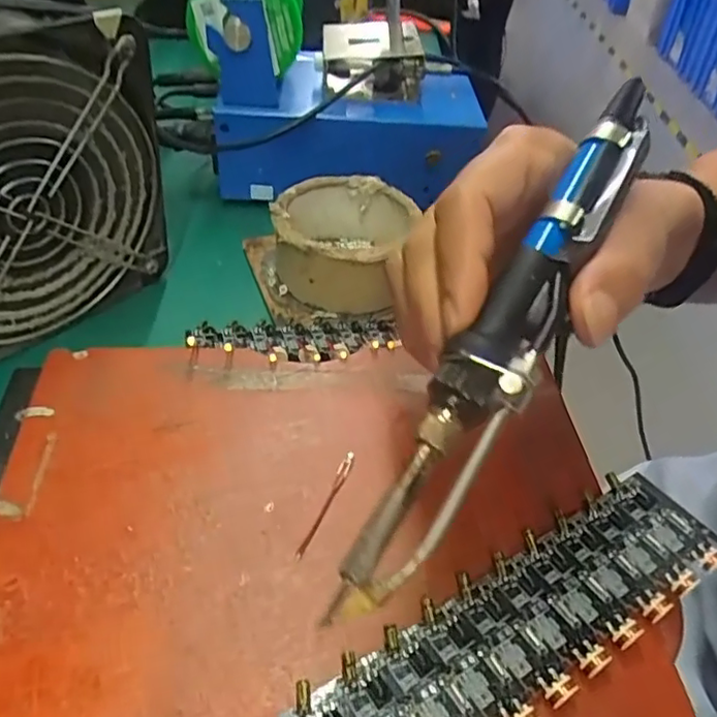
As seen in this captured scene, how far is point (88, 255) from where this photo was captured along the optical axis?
0.323 metres

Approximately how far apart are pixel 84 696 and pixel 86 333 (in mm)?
211

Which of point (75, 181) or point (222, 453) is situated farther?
point (75, 181)

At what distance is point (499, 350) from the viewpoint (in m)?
0.182

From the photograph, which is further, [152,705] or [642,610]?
[642,610]

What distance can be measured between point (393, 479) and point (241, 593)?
0.070m

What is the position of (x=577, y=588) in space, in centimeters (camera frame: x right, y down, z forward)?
(7.5, 7.9, 21.6)

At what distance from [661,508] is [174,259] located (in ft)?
0.997

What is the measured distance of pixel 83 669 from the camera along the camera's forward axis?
18.8 centimetres

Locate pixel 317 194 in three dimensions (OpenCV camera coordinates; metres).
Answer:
(-0.025, -0.102, 0.389)

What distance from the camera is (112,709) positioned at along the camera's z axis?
0.593 ft

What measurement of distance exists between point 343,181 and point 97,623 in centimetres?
28.3

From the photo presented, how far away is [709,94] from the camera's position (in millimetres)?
2301

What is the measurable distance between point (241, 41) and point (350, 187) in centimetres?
10.6

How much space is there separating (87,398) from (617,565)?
0.217 metres

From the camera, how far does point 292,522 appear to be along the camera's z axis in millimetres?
230

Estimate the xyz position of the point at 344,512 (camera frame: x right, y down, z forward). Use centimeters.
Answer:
(-0.5, 5.7, 23.2)

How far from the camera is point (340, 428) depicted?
261mm

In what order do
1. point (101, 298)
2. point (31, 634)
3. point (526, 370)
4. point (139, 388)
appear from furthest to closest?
point (101, 298), point (139, 388), point (31, 634), point (526, 370)

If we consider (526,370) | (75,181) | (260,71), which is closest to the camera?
(526,370)

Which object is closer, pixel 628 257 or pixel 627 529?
pixel 628 257

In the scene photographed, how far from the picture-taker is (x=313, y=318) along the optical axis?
0.356m

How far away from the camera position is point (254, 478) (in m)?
0.241
